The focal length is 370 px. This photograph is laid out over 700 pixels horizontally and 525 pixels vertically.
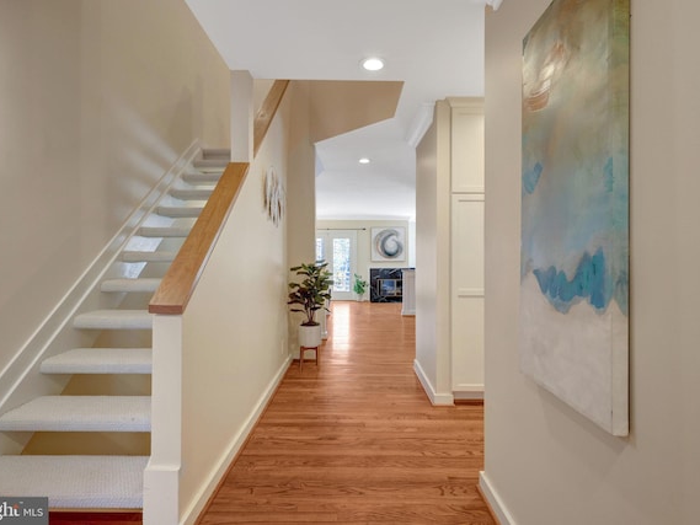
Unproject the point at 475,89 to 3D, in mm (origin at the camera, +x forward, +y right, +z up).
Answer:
(2690, 922, 1273)

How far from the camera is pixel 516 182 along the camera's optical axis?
145 centimetres

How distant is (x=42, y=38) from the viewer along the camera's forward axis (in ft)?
6.71

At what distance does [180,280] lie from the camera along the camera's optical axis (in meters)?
1.52

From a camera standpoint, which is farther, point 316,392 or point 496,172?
point 316,392

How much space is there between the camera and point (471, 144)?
115 inches

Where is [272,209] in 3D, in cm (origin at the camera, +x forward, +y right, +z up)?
(327, -68, 47)

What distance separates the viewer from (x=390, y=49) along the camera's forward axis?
7.06ft

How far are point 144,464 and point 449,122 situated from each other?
9.63 feet

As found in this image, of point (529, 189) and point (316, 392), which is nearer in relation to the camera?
point (529, 189)

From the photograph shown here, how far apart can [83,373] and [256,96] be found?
3517 mm

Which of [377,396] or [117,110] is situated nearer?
[117,110]

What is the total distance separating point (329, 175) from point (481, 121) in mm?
3125

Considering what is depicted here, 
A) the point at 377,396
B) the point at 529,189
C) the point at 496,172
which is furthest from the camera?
the point at 377,396

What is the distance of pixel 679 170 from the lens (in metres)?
0.70

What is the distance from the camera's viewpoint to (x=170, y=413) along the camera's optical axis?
144 centimetres

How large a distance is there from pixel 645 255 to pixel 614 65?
44 cm

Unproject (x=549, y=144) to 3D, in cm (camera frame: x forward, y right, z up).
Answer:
(112, 61, 36)

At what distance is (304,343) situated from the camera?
3871 mm

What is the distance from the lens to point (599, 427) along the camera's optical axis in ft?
3.03

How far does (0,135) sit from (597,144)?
2490 millimetres

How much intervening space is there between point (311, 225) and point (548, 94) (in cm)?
344

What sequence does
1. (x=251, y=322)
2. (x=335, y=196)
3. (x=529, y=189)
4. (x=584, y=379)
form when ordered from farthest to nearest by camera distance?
(x=335, y=196), (x=251, y=322), (x=529, y=189), (x=584, y=379)
